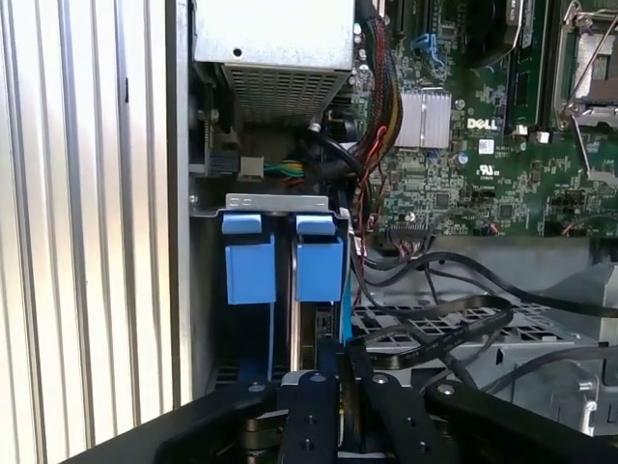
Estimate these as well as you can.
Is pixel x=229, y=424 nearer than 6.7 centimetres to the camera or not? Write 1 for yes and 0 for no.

0

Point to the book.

no book in this image

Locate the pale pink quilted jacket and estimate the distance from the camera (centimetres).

not in frame

